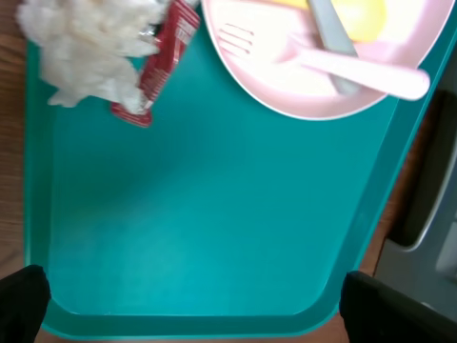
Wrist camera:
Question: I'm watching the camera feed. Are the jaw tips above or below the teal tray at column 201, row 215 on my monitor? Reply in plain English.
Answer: The jaw tips appear below the teal tray at column 201, row 215 in the image.

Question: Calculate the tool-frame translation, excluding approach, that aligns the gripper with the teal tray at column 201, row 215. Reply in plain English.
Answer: Move 6 mm right and 79 mm down.

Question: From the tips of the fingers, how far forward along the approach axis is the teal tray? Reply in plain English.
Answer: Estimated 153 mm.

